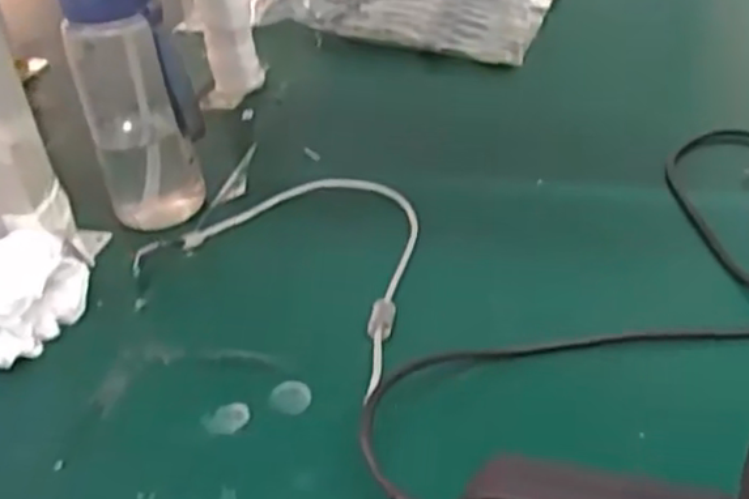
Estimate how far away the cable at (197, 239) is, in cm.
64.0
